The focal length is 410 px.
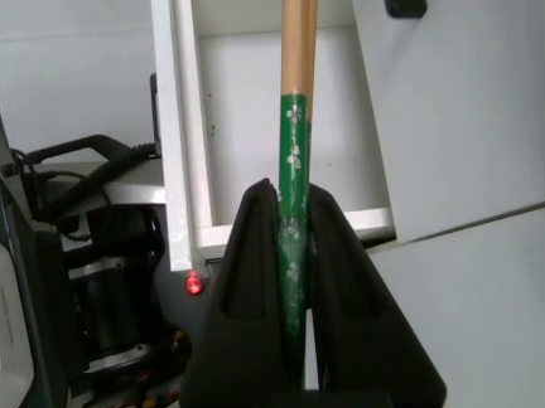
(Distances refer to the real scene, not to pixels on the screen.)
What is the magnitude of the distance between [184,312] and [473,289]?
483mm

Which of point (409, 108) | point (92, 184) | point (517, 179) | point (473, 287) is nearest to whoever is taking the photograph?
point (517, 179)

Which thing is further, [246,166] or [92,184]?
[92,184]

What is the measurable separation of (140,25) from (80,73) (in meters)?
0.178

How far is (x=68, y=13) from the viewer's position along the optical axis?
0.956 m

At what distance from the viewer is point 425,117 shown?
0.245 meters

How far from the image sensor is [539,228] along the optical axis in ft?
0.520

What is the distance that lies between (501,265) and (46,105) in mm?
991

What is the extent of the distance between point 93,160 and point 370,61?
51.2cm

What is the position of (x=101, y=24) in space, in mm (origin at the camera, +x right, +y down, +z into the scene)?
(-403, -421, 940)

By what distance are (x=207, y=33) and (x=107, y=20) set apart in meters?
0.544

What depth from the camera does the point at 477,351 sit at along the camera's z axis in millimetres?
210

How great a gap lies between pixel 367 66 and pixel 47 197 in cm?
51.1

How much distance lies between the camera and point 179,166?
330 mm

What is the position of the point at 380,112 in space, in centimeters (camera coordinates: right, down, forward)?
(8.1, -6.9, 31.4)

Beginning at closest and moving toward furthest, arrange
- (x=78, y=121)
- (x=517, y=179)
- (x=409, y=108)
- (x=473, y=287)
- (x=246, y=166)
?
(x=517, y=179), (x=473, y=287), (x=409, y=108), (x=246, y=166), (x=78, y=121)

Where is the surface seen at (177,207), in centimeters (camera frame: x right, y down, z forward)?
(-7.7, 0.3, 32.2)

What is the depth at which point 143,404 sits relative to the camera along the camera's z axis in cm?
59.7

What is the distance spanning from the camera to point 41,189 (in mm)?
603

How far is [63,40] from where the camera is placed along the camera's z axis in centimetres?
94.2

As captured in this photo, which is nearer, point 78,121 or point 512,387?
point 512,387

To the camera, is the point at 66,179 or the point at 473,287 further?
the point at 66,179

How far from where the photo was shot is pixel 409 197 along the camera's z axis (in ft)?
0.908
